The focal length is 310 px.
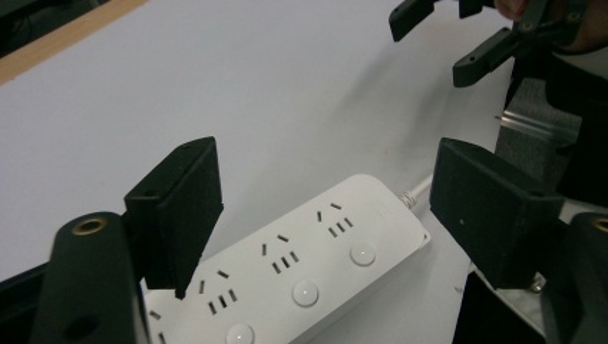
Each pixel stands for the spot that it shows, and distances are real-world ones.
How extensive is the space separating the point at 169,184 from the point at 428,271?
19.4 centimetres

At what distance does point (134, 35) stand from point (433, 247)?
0.439 m

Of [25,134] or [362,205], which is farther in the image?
[25,134]

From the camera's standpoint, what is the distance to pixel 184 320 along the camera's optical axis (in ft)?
0.566

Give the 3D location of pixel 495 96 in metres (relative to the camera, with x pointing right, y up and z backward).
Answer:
(0.197, 0.078, -0.319)

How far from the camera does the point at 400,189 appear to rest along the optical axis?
0.256 m

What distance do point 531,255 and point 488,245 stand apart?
0.033 feet

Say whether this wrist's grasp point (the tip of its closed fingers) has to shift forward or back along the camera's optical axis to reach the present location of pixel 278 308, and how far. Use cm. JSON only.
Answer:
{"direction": "forward", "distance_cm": 6.7}

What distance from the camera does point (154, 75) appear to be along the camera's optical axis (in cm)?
35.8

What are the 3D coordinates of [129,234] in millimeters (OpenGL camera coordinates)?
(-42, -15, -74)

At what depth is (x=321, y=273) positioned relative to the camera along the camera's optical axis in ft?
0.611

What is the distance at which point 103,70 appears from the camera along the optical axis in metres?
0.365

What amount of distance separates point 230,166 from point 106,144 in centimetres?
12.8

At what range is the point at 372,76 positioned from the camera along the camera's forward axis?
1.130 feet

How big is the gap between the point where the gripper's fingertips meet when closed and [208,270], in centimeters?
12.1

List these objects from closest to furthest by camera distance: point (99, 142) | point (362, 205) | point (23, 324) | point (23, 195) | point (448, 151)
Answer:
point (23, 324) < point (448, 151) < point (362, 205) < point (23, 195) < point (99, 142)

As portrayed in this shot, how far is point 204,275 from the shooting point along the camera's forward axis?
187 mm

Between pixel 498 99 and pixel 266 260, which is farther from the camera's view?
pixel 498 99

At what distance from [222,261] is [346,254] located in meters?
0.076

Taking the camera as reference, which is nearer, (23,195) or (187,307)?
(187,307)

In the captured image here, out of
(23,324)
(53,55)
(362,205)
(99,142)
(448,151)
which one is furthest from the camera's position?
(53,55)

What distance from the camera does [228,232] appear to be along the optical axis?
237 mm

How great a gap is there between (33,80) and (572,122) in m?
1.560

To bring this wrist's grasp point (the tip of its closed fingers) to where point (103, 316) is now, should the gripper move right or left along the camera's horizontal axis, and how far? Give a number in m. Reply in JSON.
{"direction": "left", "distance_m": 0.037}

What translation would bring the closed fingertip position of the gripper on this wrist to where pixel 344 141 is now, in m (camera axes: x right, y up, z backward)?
(0.033, 0.024, -0.182)

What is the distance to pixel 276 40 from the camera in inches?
15.46

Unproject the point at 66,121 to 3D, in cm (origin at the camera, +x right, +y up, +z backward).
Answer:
(-24.4, 5.3, -31.7)
